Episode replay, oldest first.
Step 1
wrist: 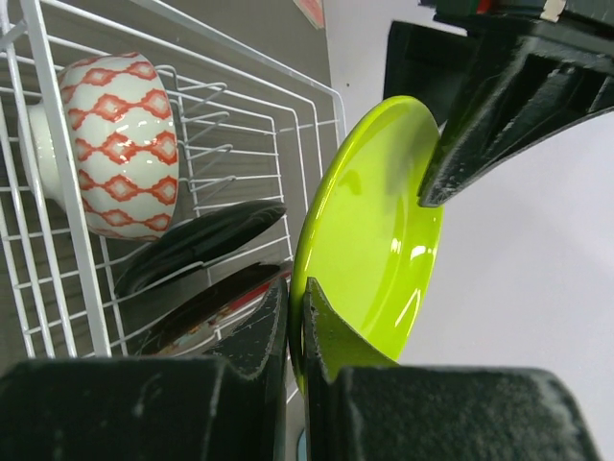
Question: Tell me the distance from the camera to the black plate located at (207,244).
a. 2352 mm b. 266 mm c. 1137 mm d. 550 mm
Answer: b.

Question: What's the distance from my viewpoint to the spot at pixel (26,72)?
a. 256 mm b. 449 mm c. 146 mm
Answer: a.

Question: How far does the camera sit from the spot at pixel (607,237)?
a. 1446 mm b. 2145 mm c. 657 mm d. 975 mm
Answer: c.

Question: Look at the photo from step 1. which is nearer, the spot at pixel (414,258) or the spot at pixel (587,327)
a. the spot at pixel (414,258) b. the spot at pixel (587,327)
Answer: a.

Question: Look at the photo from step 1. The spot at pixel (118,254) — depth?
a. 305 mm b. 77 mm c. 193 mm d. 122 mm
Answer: a.

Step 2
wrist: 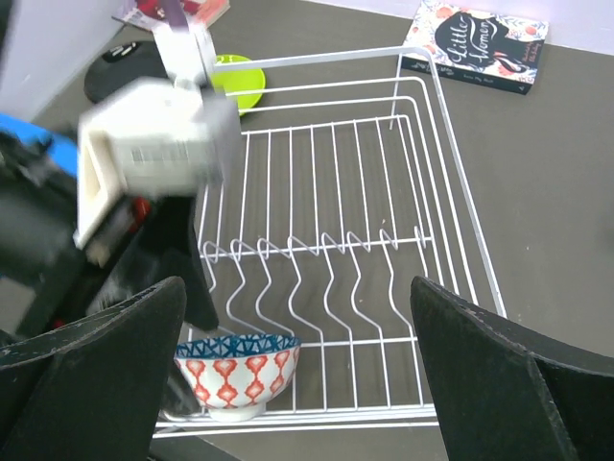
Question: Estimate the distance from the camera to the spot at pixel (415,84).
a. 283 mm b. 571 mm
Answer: b.

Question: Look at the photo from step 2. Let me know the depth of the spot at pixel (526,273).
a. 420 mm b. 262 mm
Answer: a.

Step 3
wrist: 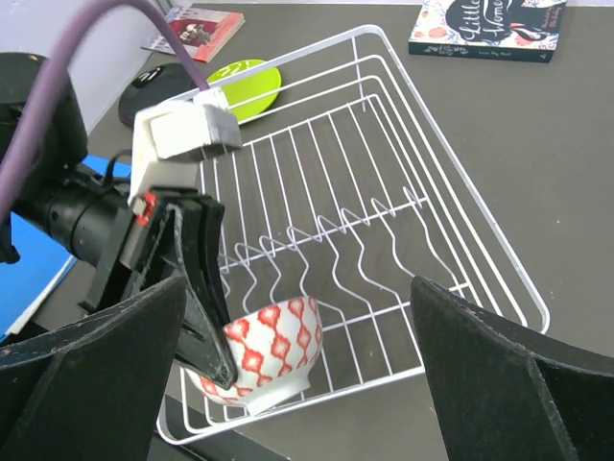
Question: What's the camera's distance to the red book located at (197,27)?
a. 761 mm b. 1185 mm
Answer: a.

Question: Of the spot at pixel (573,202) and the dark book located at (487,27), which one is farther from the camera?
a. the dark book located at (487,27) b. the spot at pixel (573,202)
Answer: a.

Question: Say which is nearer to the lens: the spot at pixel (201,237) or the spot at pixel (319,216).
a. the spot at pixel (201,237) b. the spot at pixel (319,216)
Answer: a.

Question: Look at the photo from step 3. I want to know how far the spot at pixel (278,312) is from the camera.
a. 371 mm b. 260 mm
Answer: b.

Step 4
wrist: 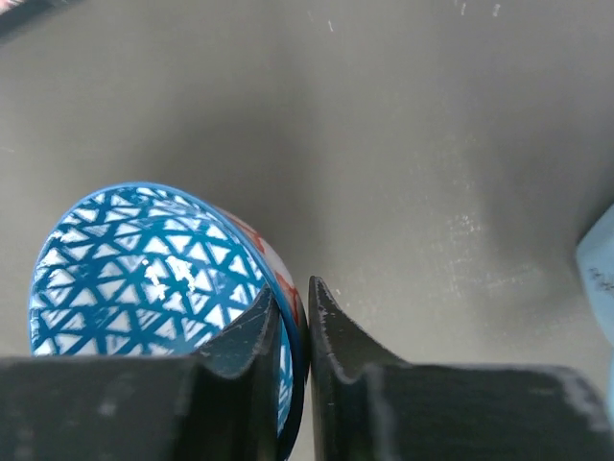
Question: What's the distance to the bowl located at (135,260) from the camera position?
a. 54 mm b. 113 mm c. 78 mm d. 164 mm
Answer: d.

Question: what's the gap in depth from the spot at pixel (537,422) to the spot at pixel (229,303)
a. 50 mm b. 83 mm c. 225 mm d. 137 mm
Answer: d.

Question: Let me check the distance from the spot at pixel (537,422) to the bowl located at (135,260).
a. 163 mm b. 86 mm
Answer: a.

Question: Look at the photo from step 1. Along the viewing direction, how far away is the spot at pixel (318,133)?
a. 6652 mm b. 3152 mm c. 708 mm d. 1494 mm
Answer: c.

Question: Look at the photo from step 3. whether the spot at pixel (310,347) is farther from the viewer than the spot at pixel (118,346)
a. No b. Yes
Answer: b.

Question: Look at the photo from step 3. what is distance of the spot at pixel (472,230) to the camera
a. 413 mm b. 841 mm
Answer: a.

